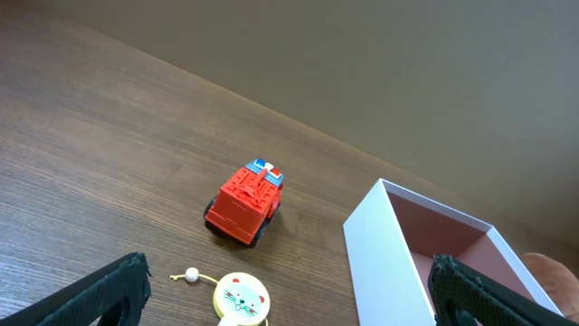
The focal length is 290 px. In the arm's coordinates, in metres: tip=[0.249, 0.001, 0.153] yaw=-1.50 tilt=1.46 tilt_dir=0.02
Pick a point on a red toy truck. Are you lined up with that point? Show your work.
Red toy truck: at (246, 204)
Going straight down, the gripper lands: below the image
Offset right in the image ≈ 0.006 m
Offset up in the image ≈ 0.141 m
Image right, in the arm's axes = (cos(yaw), sin(yaw)) = (cos(-1.50), sin(-1.50)) = (0.071, -0.997)
Image up, in the arm's axes = (-sin(yaw), cos(yaw)) = (0.997, 0.071)
Move = offset right × image right + offset up × image up = 0.006 × (0.071, -0.997) + 0.141 × (0.997, 0.071) = (0.141, 0.004) m
Goal = tip + move = (0.249, 0.001) + (0.141, 0.004) = (0.390, 0.005) m
Length of the move = √(0.141² + 0.004²) = 0.141 m
Lined up (within 0.02 m)? 0.141 ≥ 0.02, so no
